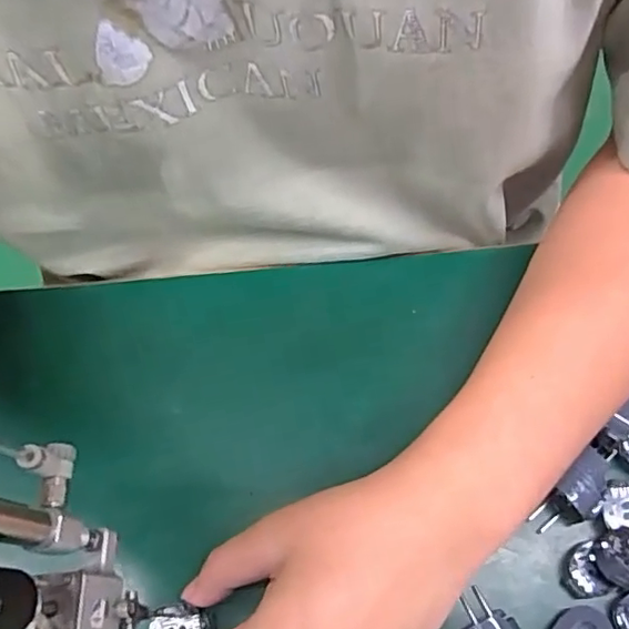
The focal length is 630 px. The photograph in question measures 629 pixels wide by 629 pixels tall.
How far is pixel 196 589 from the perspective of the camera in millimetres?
284

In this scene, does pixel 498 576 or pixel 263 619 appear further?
pixel 498 576

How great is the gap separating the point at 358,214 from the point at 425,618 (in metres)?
0.196

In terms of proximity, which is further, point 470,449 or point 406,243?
point 406,243

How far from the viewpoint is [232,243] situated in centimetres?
35.8

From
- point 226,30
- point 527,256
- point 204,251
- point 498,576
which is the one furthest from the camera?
point 204,251

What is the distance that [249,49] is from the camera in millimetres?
257

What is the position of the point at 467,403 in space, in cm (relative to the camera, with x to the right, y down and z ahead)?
(6.6, 3.9, 25.9)

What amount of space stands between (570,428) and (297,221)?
0.171 m

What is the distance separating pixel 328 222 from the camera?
335 millimetres

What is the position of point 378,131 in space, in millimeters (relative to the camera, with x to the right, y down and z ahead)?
(29, -74, 282)

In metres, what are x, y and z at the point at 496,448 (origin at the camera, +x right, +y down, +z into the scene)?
(0.073, 0.054, 0.239)

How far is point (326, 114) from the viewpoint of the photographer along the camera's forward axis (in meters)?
0.278

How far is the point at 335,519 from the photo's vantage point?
0.786 feet

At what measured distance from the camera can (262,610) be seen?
23.2 cm

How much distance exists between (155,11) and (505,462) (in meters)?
0.200

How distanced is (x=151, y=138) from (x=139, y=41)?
40 mm

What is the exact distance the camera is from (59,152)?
0.288m

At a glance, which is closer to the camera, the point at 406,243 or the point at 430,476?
the point at 430,476

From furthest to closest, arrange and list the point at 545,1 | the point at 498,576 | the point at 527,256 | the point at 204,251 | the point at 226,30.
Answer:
the point at 204,251, the point at 527,256, the point at 498,576, the point at 226,30, the point at 545,1

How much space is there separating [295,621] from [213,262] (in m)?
0.216

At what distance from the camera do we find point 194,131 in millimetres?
283

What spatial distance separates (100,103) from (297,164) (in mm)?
82
